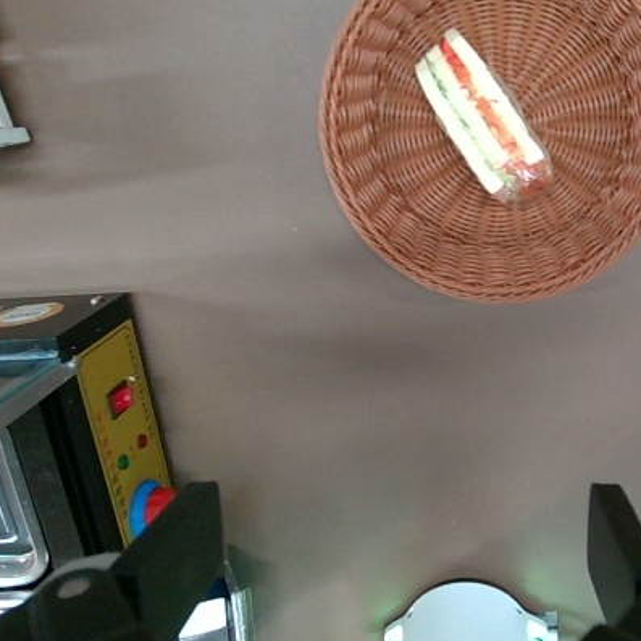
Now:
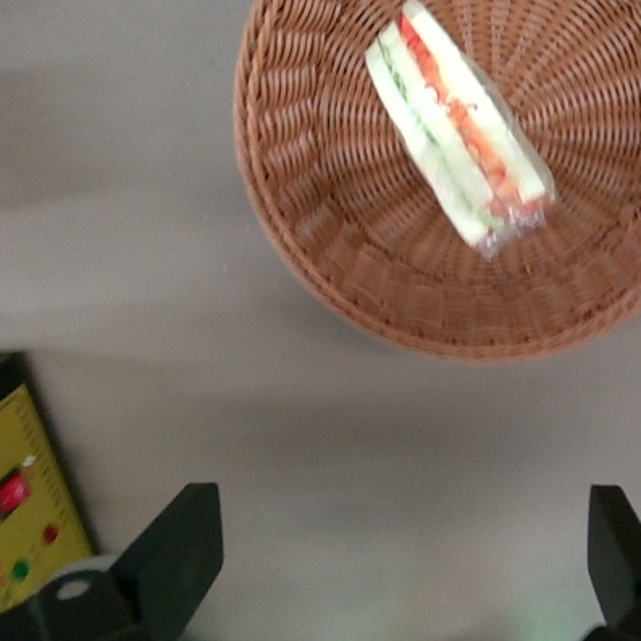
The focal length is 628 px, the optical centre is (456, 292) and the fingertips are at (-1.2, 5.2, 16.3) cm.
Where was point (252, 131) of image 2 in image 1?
[332, 118]
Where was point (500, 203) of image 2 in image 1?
[513, 165]
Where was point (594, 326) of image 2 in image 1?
[579, 274]
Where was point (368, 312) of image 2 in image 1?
[409, 259]
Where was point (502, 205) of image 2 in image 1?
[514, 166]
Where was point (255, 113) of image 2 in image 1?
[335, 106]
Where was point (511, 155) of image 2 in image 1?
[520, 134]
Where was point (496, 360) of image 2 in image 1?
[503, 299]
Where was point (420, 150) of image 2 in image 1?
[455, 131]
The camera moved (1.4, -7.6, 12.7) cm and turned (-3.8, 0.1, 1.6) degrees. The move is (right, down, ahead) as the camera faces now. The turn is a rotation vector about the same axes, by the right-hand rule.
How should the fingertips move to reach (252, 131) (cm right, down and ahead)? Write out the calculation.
Same point in image 1: (332, 118)
Lens distortion: small
Corrected for the turn = (332, 118) rotated by (3.8, -0.1, -1.6) degrees = (323, 76)
Disparity in x = 323 - 252 = 71 px
Pixels from centre = 323 - 456 = -133 px
Depth = (focal length * move right - pixels from centre * move ahead) / disparity = (628 * 1.4 - (-133) * 12.7) / 71 = (879.2 - (-1689.1)) / 71 = 2568.3 / 71 = 36.2 cm
Right of the camera = (x - centre x) * depth / focal length = (252 - 456) * 36.2 / 628 = -11.8 cm
Down from the camera = (y - centre y) * depth / focal length = (131 - 292) * 36.2 / 628 = -9.3 cm
From the fingertips = (right, down, depth) - fingertips = (-11.8, -9.3, 36.2) - (-1.2, 5.2, 16.3) = (-10.6, -14.5, 19.9) cm
Would closing now pinch that exact spot? no
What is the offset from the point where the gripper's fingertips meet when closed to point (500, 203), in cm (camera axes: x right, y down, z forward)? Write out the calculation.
Same point in image 1: (513, 165)
Lens distortion: small
Corrected for the turn = (513, 165) rotated by (3.8, -0.1, -1.6) degrees = (509, 119)
Disparity in y = 119 - 203 = -84 px
Pixels from centre = 119 - 292 = -173 px
Depth = (focal length * move down - pixels from centre * move ahead) / disparity = (628 * (-7.6) - (-173) * 12.7) / (-84) = (-4772.8 - (-2197.1)) / (-84) = -2575.7 / (-84) = 30.7 cm
Right of the camera = (x - centre x) * depth / focal length = (500 - 456) * 30.7 / 628 = 2.2 cm
Down from the camera = (y - centre y) * depth / focal length = (203 - 292) * 30.7 / 628 = -4.4 cm
From the fingertips = (right, down, depth) - fingertips = (2.2, -4.4, 30.7) - (-1.2, 5.2, 16.3) = (3.4, -9.6, 14.4) cm
Would closing now pinch that exact spot? no
